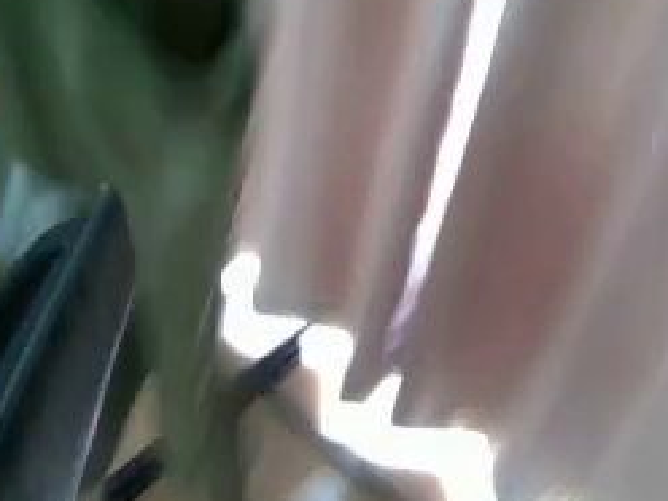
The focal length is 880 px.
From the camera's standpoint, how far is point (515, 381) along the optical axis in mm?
1078

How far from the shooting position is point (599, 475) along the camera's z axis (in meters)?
1.090

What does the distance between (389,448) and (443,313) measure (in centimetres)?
28.4

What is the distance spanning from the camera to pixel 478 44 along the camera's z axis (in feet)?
2.683

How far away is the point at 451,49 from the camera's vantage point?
84.1 centimetres

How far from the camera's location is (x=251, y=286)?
1.363 metres

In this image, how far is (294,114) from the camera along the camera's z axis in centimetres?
107.4

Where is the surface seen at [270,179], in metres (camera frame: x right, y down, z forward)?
(-0.080, -0.093, 1.173)

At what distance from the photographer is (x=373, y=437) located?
128.3 cm

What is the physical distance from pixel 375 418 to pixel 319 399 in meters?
0.091

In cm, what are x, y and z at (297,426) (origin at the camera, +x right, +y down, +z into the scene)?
(-4.9, 26.0, 129.0)

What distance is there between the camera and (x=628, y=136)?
0.780 m

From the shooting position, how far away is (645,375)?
3.102 feet

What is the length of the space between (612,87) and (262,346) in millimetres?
745

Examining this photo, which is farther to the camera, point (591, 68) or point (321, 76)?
point (321, 76)

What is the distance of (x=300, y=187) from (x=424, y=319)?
240mm

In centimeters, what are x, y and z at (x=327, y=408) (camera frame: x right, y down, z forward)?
(-0.6, 23.7, 131.2)

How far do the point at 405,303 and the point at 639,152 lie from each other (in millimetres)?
422

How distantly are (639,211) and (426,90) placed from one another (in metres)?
0.246
